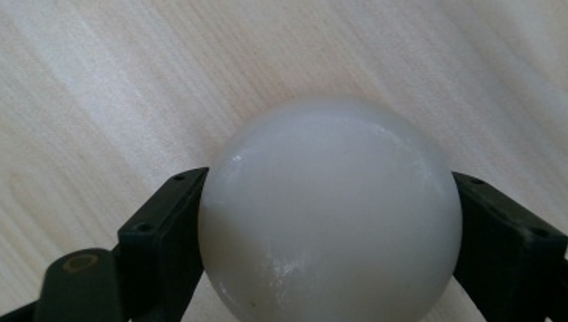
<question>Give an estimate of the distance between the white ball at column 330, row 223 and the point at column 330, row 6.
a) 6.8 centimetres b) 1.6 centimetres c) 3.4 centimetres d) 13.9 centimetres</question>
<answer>a</answer>
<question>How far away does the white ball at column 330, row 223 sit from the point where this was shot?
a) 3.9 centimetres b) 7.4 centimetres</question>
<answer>b</answer>
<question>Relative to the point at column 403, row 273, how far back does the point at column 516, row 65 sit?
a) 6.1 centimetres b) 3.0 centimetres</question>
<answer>b</answer>
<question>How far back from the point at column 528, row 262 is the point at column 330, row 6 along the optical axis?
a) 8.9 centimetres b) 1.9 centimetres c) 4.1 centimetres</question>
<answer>c</answer>
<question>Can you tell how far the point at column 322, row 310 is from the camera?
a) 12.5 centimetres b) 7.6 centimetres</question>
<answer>b</answer>
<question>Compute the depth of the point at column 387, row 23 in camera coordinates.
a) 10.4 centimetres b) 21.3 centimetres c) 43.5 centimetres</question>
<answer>a</answer>
